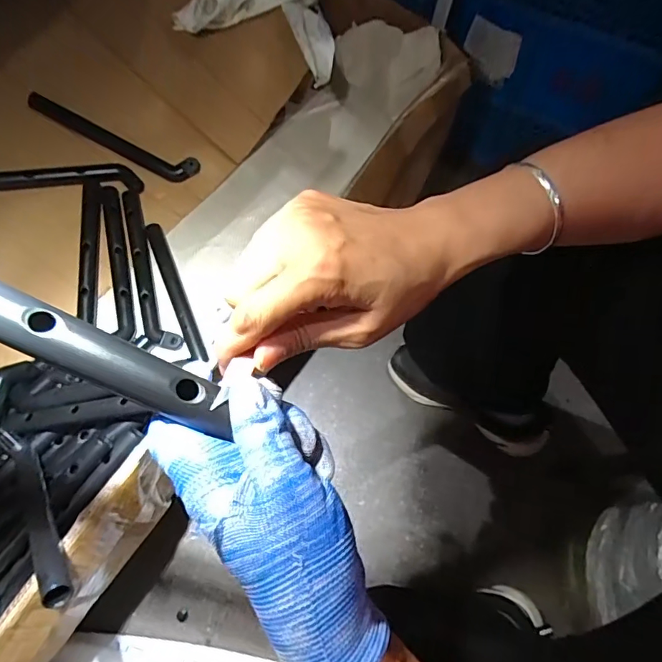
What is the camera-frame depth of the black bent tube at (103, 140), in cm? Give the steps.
Edge pixels: (27, 103), (198, 174)
Actual span parallel to the image plane ~ 28.2 cm
Span in the image = sqrt((198 - 27)**2 + (174 - 103)**2) = 185 px
Focal length ~ 470 px
Distance = focal length * actual span / span in the image = 470 * 28.2 / 185 = 71.6 cm
